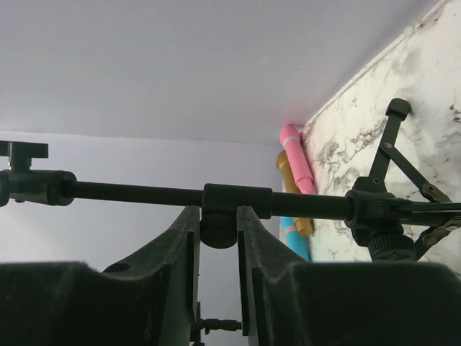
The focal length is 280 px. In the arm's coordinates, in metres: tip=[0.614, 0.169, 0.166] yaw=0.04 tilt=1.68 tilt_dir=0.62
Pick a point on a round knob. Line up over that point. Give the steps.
Round knob: at (391, 246)
Spot straight below the gripper: (223, 212)
Gap right in the image ~ -0.007 m (as if seen from straight overhead; perspective puts the point's pixel right of the landing spot)
Gap up in the image ~ -0.002 m
Image right, in the arm's axes = (cos(yaw), sin(yaw)) = (cos(0.04), sin(0.04)) = (0.999, 0.040)
Image up, in the arm's axes = (-sin(yaw), cos(yaw)) = (-0.040, 0.999)
Move = gap right * image right + gap up * image up = -0.007 * (0.999, 0.040) + (-0.002) * (-0.040, 0.999) = (-0.007, -0.002) m
New position = tip + move = (0.614, 0.169) + (-0.007, -0.002) = (0.607, 0.167) m
Distance to move = sqrt((-0.007)**2 + (-0.002)**2) = 0.007 m
Lined up before the move (within 0.02 m)? 0.007 < 0.02, so yes
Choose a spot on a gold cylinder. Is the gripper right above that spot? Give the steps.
Gold cylinder: at (305, 226)
Spot straight below the gripper: (223, 212)
Gap right in the image ~ -0.013 m (as if seen from straight overhead; perspective puts the point's pixel right of the landing spot)
Gap up in the image ~ 0.332 m (as if seen from straight overhead; perspective puts the point's pixel below the landing spot)
Image right, in the arm's axes = (cos(yaw), sin(yaw)) = (cos(0.04), sin(0.04)) = (0.999, 0.040)
Image up, in the arm's axes = (-sin(yaw), cos(yaw)) = (-0.040, 0.999)
Move = gap right * image right + gap up * image up = -0.013 * (0.999, 0.040) + 0.332 * (-0.040, 0.999) = (-0.026, 0.331) m
New position = tip + move = (0.614, 0.169) + (-0.026, 0.331) = (0.588, 0.500) m
Distance to move = sqrt((-0.026)**2 + 0.331**2) = 0.332 m
Lined up (within 0.02 m)? 0.332 >= 0.02, so no
